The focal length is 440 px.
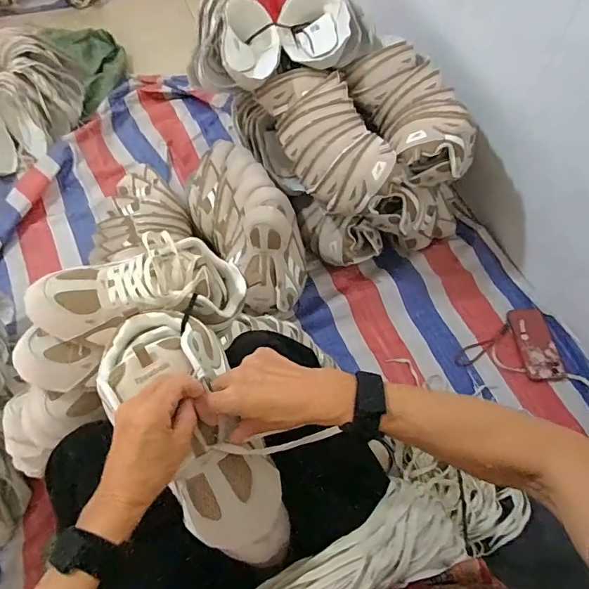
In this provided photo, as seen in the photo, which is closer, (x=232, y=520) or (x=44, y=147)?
(x=232, y=520)

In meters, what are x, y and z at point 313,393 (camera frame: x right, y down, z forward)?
(0.016, 0.085, 0.378)

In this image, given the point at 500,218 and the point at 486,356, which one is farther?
the point at 500,218

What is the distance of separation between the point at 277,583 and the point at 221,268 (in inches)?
14.77

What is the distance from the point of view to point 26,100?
3.829 ft

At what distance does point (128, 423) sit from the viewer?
1.159ft

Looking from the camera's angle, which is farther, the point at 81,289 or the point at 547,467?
the point at 81,289

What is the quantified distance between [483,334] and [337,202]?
0.42 metres

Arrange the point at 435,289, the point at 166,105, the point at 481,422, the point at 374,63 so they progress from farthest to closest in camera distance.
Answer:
the point at 166,105
the point at 435,289
the point at 374,63
the point at 481,422

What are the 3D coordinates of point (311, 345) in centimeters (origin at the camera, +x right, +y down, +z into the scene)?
(3.1, 9.1, 78.1)

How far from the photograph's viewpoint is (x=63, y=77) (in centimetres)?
123.9

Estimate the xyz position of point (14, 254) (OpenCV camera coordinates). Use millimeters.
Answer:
(-670, -95, 1048)

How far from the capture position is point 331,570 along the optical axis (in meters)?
0.42

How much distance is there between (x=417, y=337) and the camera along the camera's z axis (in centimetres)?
92.6

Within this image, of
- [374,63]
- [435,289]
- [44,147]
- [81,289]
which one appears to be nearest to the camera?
[81,289]

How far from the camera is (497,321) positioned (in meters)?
0.94

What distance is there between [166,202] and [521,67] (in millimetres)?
773

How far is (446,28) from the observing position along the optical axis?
3.392 ft

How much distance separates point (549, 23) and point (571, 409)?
2.283ft

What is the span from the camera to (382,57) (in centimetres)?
87.7

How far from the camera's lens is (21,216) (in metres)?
1.08

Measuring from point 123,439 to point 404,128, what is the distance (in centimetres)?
74.8

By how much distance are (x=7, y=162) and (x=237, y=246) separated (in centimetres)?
76.4
